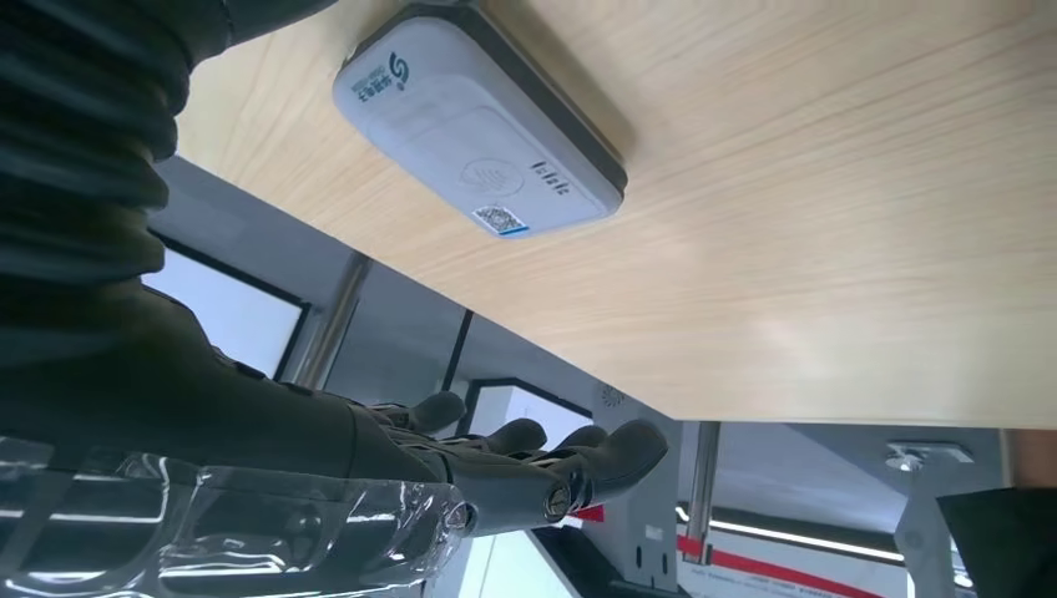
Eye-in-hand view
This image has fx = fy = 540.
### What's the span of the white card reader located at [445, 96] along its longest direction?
About 12 cm

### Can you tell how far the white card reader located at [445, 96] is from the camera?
About 21 cm

